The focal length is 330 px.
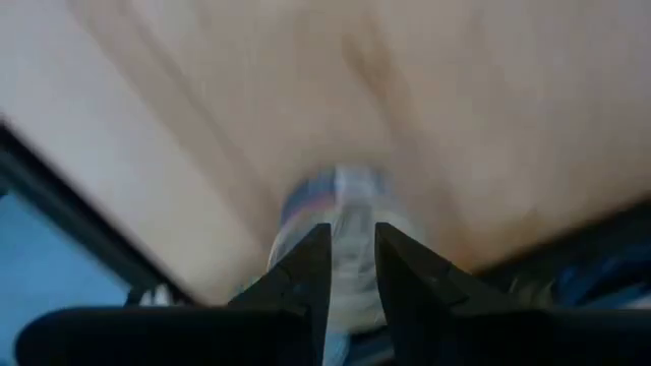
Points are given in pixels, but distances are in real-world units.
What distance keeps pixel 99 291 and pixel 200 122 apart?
0.151 meters

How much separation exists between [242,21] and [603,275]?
0.262m

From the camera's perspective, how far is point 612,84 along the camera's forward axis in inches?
6.98

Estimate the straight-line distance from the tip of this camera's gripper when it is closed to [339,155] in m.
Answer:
0.087

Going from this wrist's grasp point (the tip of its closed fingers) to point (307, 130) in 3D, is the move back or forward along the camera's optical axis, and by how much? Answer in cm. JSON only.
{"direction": "forward", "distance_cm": 7.2}

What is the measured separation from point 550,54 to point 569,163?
0.229 feet

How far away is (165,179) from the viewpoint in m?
0.191

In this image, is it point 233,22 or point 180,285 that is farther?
point 180,285

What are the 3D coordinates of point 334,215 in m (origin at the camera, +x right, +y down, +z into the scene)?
(0.005, 0.016, 0.166)

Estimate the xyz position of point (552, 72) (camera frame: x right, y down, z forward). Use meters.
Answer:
(0.121, -0.058, 0.173)

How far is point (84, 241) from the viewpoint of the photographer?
0.676 ft

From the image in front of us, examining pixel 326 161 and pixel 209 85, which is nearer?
pixel 209 85

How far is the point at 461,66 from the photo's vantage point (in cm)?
16.9

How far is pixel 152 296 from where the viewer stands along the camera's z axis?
0.743ft

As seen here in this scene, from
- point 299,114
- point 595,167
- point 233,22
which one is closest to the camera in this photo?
point 233,22

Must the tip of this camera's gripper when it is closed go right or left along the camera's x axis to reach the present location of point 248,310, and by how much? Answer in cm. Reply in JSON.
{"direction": "left", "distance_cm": 1.9}

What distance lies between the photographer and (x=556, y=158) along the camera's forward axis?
0.644ft

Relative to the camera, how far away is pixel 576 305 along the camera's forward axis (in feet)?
0.688

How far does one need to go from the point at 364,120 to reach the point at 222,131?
0.078 meters

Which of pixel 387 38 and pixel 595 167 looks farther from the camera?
pixel 595 167

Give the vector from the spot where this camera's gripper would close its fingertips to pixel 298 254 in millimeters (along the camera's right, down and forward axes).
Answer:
(-17, -2, -31)

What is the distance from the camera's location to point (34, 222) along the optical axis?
0.668ft

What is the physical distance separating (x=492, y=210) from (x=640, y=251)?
0.093m

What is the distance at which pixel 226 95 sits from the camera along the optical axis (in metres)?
0.171

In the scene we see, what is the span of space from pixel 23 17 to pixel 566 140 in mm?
286

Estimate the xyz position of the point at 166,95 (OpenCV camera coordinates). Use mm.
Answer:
(-81, -45, 169)

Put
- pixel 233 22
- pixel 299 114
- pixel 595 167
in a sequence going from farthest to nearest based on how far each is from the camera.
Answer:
pixel 595 167 → pixel 299 114 → pixel 233 22
